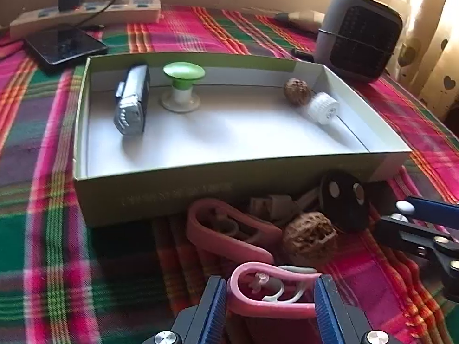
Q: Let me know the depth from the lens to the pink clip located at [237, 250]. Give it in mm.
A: Its depth is about 135 mm.
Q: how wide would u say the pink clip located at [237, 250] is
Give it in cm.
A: The pink clip located at [237, 250]: about 2.5 cm.
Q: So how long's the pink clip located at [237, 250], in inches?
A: It measures roughly 1.7 in.
